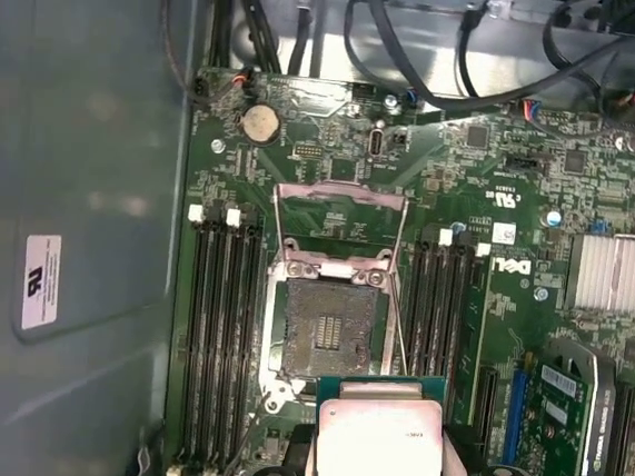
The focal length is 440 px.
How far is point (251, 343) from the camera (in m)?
0.26
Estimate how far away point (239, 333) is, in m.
0.26
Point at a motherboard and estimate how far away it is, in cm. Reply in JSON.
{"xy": [369, 234], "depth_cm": 25.5}
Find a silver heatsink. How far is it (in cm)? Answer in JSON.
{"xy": [612, 277], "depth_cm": 24.6}
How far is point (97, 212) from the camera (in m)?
0.17
